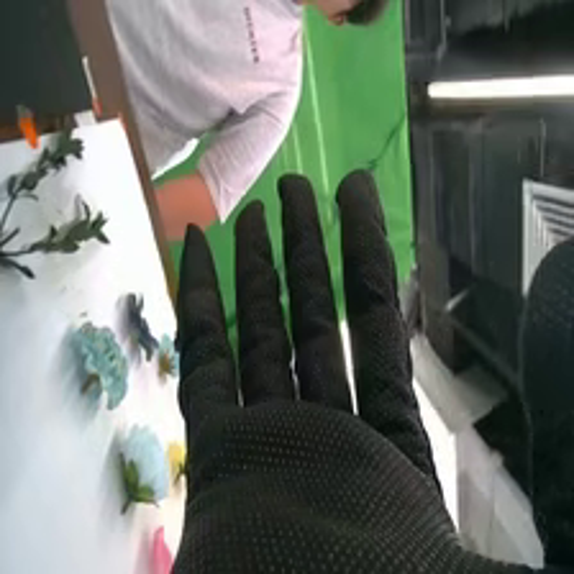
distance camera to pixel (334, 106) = 1147 mm
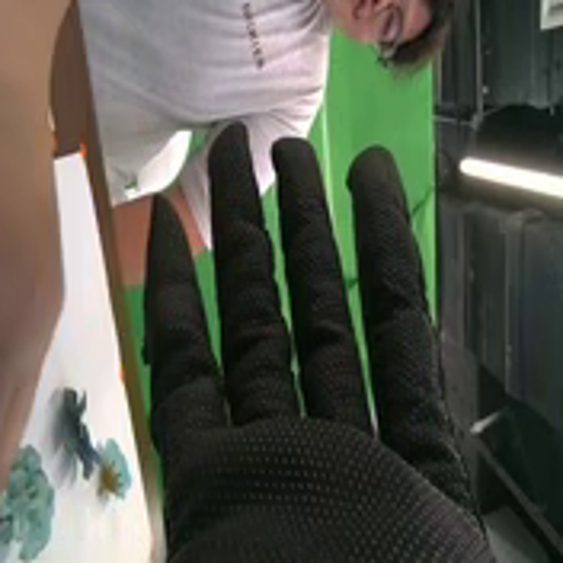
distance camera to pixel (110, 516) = 372 mm
